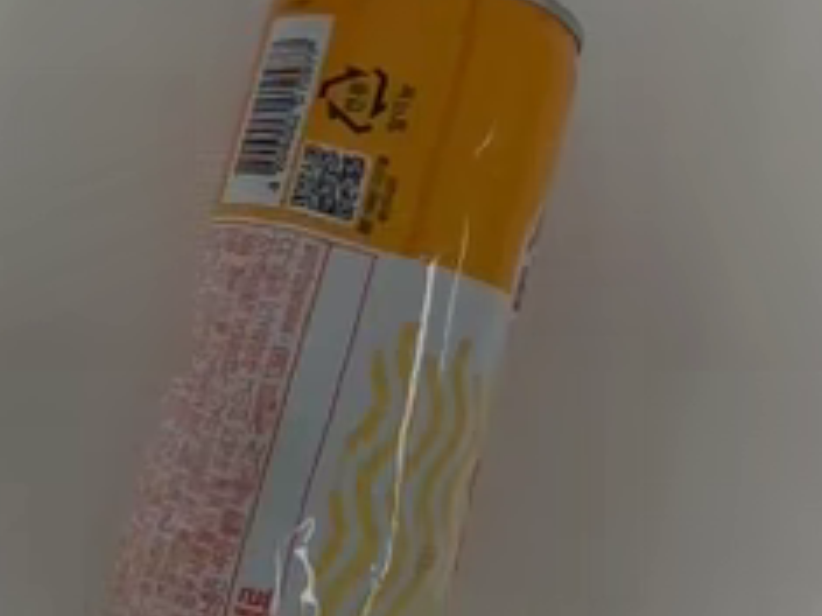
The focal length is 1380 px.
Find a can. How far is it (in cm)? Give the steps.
Pixel: (348, 393)
Edges: (182, 371), (479, 453)
Apparent size = √((479 − 182)² + (453 − 371)²) = 308 px
Real size ≈ 4.6 cm
Distance = focal length × real size ÷ apparent size = 1380 × 4.6 ÷ 308 = 20.6 cm
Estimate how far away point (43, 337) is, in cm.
24.7
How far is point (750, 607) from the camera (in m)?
0.238
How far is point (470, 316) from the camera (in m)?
0.203
